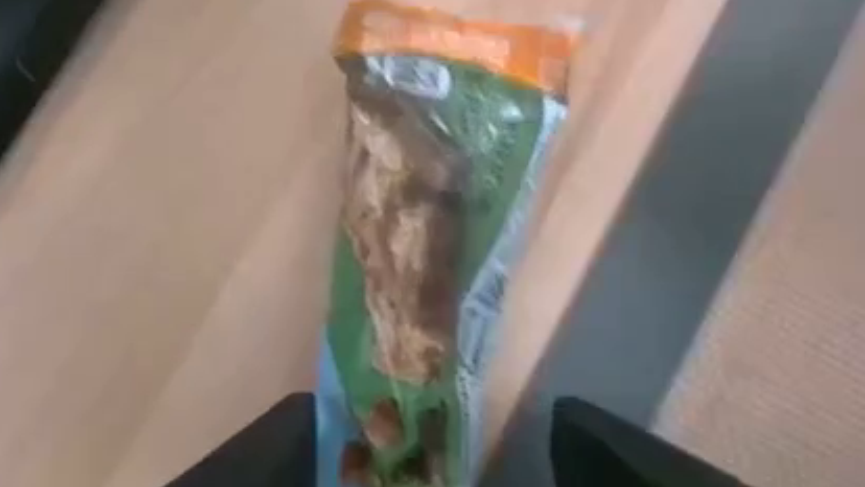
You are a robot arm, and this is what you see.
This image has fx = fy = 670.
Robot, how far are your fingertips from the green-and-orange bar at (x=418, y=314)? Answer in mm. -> 27mm
